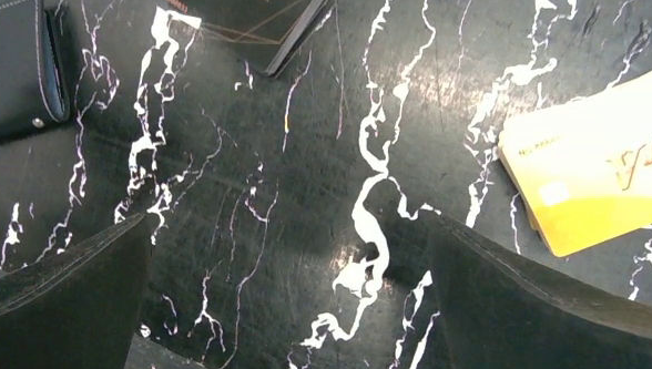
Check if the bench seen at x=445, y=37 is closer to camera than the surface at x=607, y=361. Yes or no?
No
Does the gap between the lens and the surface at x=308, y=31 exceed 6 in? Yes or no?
Yes
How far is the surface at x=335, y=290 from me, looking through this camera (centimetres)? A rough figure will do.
Around 25 cm
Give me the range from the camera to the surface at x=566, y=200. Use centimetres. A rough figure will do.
Around 21 cm
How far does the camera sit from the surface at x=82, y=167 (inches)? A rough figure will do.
Around 11 in
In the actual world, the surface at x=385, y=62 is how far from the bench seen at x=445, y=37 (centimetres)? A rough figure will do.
Around 3 cm
